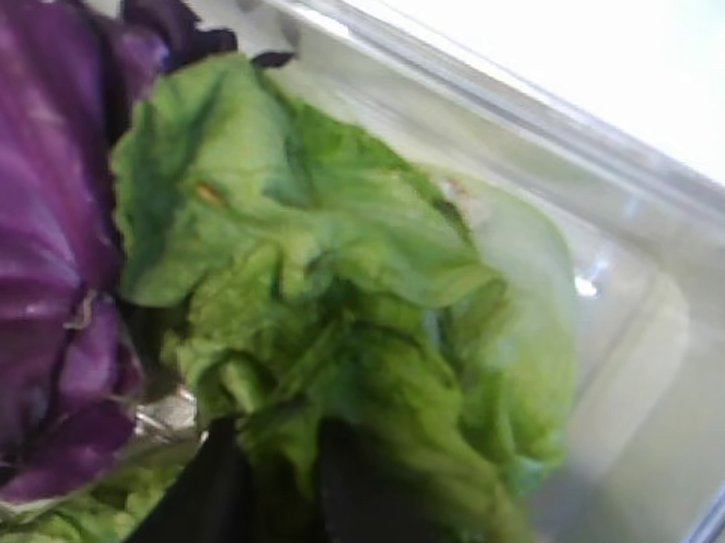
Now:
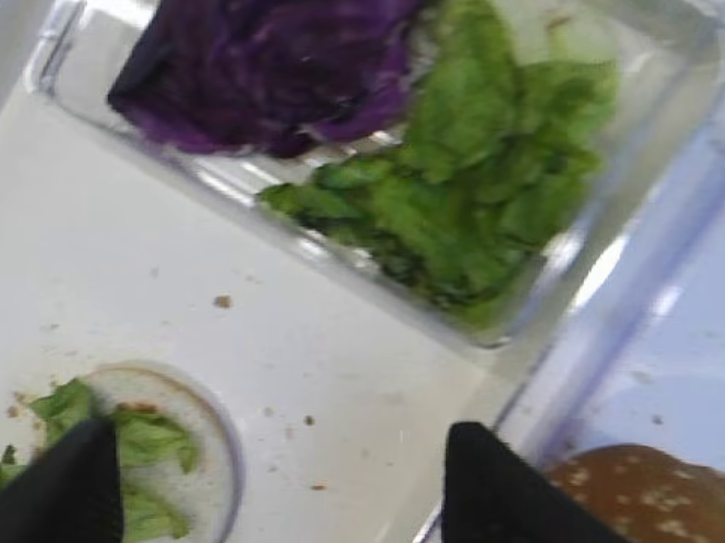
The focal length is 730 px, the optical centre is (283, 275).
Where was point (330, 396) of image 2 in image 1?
out of view
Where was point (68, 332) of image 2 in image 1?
out of view
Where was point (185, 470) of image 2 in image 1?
out of view
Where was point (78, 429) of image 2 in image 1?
on the gripper
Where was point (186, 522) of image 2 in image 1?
out of view
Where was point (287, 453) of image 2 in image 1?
out of view
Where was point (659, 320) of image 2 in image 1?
out of view
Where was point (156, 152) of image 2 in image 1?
out of view
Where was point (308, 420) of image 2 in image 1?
out of view
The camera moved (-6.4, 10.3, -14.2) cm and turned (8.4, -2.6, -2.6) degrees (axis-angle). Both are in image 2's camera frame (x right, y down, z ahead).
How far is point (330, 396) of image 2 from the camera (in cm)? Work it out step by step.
Same point in image 1: out of view, so can't triangulate
Estimated depth ≈ 29.7 cm
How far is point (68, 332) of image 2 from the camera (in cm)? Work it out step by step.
Same point in image 1: out of view, so can't triangulate
Estimated depth ≈ 31.7 cm
